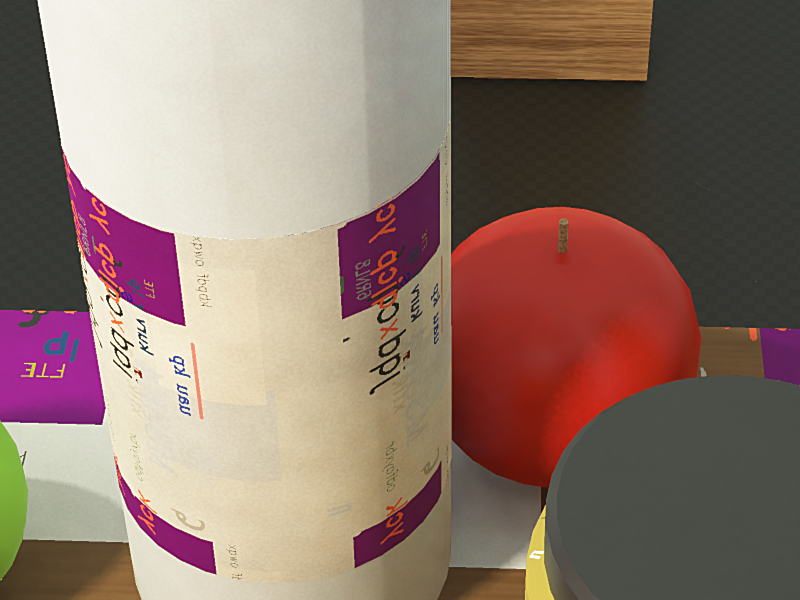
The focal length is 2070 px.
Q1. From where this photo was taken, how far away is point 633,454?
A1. Approx. 15.7 in.

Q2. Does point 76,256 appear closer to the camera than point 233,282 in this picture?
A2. No.

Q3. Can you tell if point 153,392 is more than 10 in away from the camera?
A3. Yes.

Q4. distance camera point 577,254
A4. Approx. 21.7 in.

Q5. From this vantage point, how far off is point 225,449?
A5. Approx. 19.0 in.

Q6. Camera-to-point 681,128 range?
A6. Approx. 75.9 in.

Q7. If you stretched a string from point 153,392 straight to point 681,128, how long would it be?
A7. Approx. 58.8 in.

